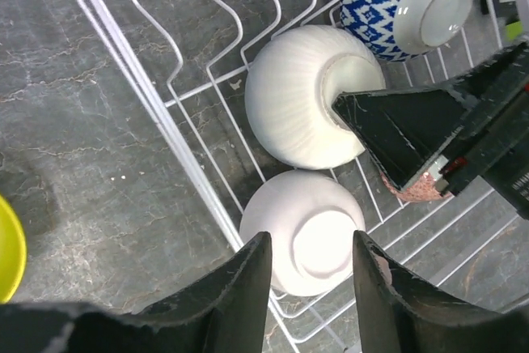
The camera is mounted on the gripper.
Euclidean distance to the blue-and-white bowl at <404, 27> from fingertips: 7.5 inches
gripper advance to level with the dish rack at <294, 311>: 2.2 inches
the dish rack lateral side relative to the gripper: left
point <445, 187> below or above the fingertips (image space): above
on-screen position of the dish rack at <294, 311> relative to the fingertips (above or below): below
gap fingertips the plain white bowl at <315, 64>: 5.6 inches
